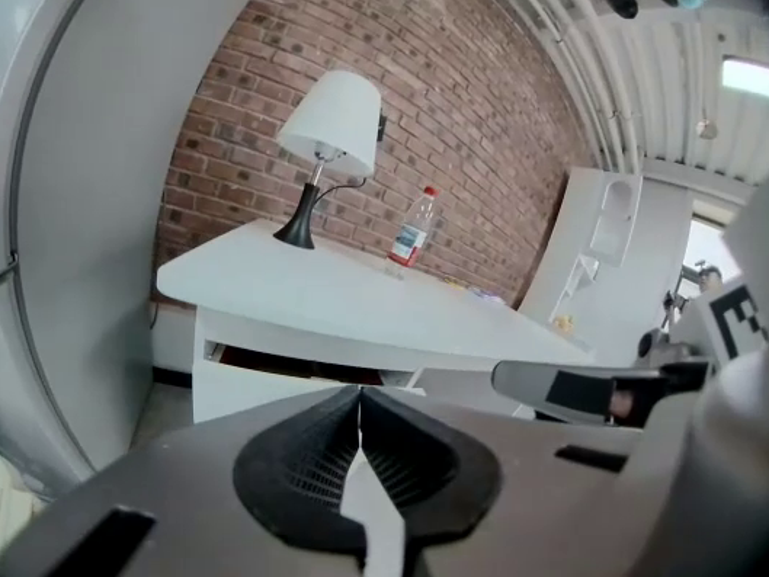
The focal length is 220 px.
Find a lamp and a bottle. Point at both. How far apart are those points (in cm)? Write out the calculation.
Lamp: at (327, 125), depth ≈ 33.4 cm
Bottle: at (415, 230), depth ≈ 48.3 cm
Difference across the image ≈ 24.0 cm
Depth difference = 48.3 − 33.4 = 14.9 cm
Straight-line distance = √(difference across the image² + depth difference²) = √(24.0² + 14.9²) = 28.2 cm
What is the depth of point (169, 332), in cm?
65.7
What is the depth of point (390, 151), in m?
0.77
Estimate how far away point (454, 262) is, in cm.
109.6
